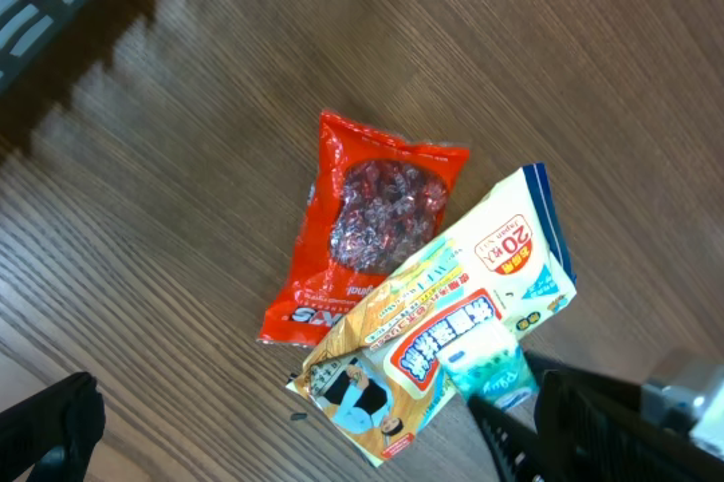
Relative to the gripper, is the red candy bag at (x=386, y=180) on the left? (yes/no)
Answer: no
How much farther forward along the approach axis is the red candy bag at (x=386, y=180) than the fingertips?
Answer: 0.195 metres along the approach axis.
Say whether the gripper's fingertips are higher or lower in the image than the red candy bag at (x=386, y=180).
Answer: The gripper's fingertips are lower in the image.
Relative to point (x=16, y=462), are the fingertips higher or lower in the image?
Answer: The fingertips are higher in the image.
